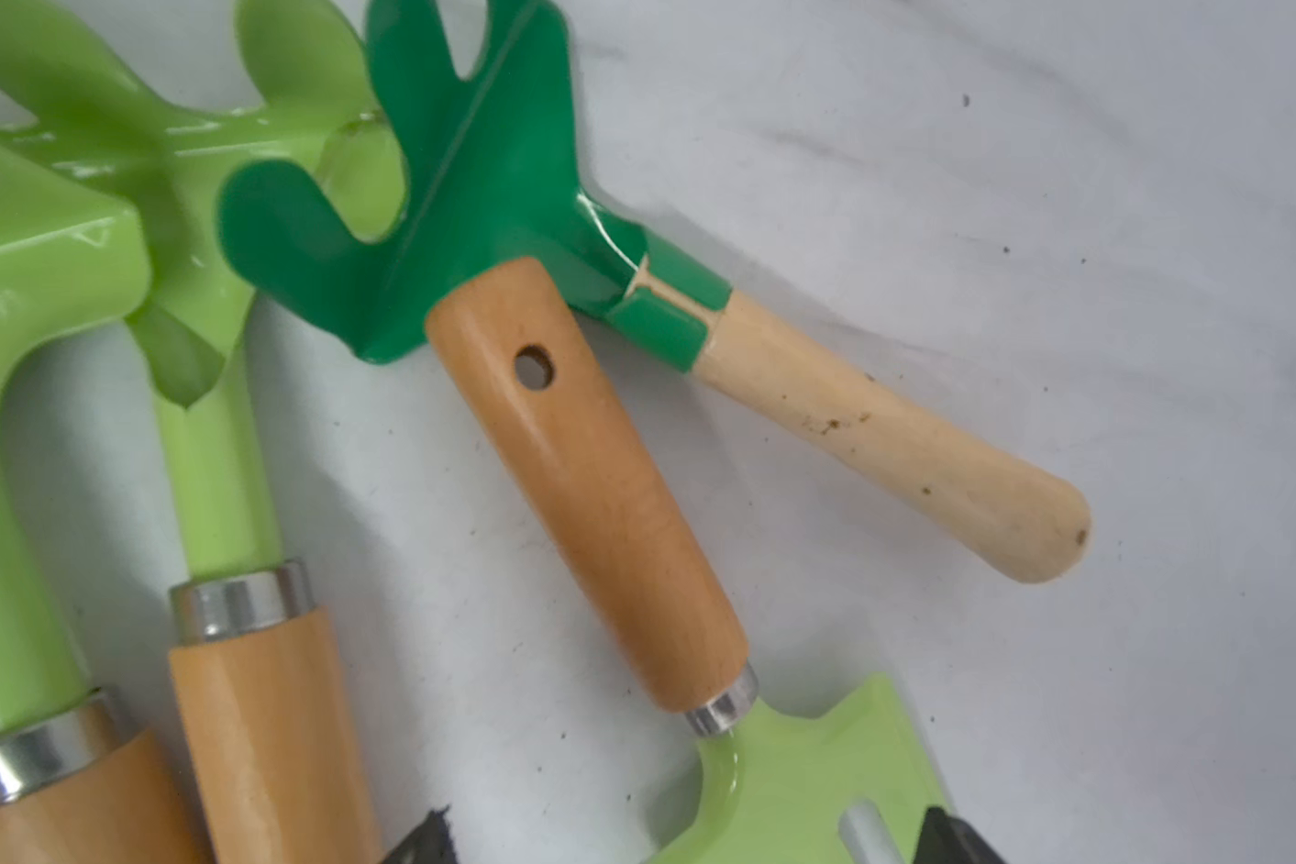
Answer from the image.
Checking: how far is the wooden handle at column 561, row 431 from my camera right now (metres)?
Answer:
The depth is 0.103m.
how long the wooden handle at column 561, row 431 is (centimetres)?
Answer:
Somewhere around 7.9cm.
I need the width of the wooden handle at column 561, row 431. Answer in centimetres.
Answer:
It's about 2.1cm across.
